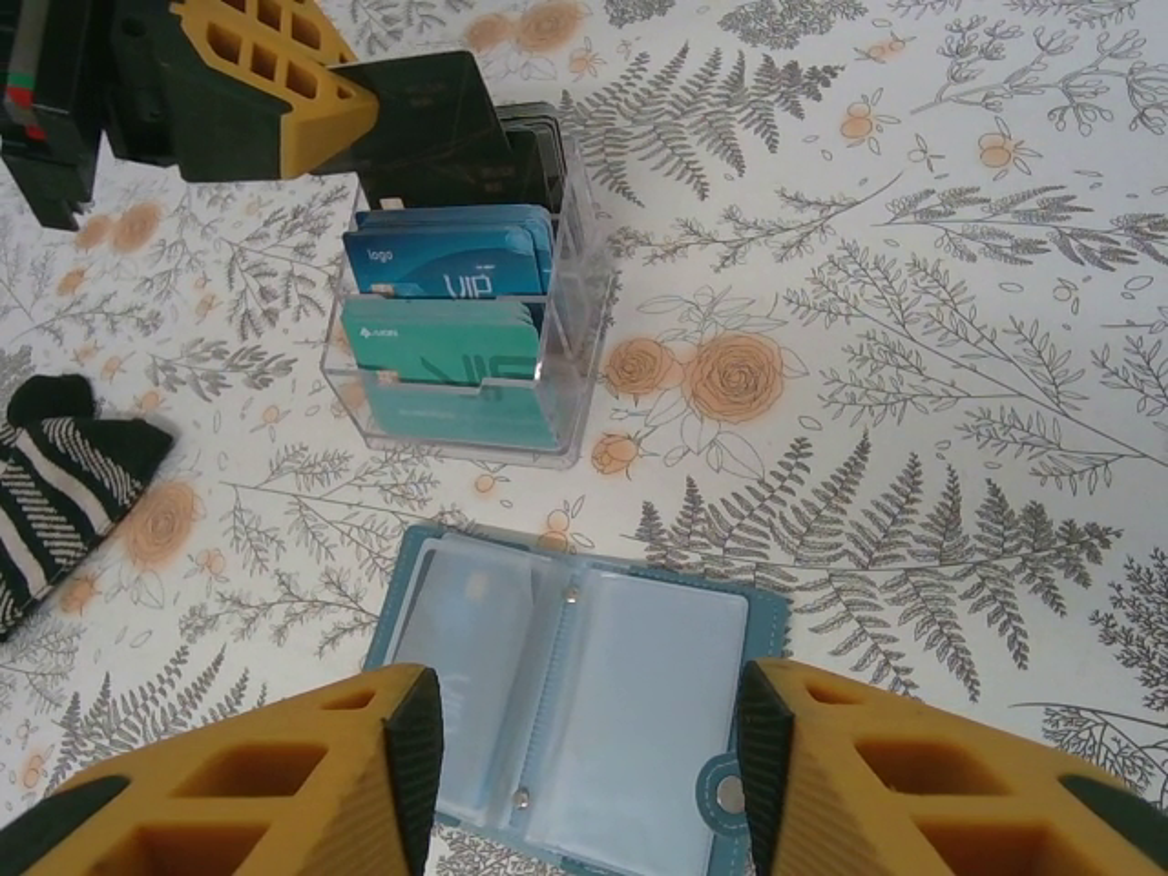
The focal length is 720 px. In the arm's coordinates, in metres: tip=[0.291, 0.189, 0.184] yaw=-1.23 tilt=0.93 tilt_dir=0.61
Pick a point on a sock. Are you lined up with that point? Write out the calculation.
Sock: at (64, 482)
Spot straight below the gripper: (759, 733)
Offset right in the picture ≈ -0.346 m
Offset up in the picture ≈ 0.128 m
Picture right, in the arm's axes = (cos(yaw), sin(yaw)) = (cos(-1.23), sin(-1.23)) = (0.334, -0.942)
Picture up, in the arm's axes = (-sin(yaw), cos(yaw)) = (0.942, 0.334)
Move = offset right · picture right + offset up · picture up = -0.346 · (0.334, -0.942) + 0.128 · (0.942, 0.334) = (0.005, 0.369) m
New position = tip + move = (0.291, 0.189) + (0.005, 0.369) = (0.296, 0.558) m
Distance to move = √(0.005² + 0.369²) = 0.369 m
Lined up (within 0.02 m)? 0.369 ≥ 0.02, so no
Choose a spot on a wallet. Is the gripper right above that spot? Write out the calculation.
Wallet: at (630, 667)
Spot straight below the gripper: (759, 733)
Offset right in the picture ≈ -0.043 m
Offset up in the picture ≈ 0.023 m
Picture right, in the arm's axes = (cos(yaw), sin(yaw)) = (cos(-1.23), sin(-1.23)) = (0.334, -0.942)
Picture up, in the arm's axes = (-sin(yaw), cos(yaw)) = (0.942, 0.334)
Move = offset right · picture right + offset up · picture up = -0.043 · (0.334, -0.942) + 0.023 · (0.942, 0.334) = (0.007, 0.048) m
New position = tip + move = (0.291, 0.189) + (0.007, 0.048) = (0.298, 0.237) m
Distance to move = √(0.007² + 0.048²) = 0.049 m
Lined up (within 0.02 m)? 0.049 ≥ 0.02, so no
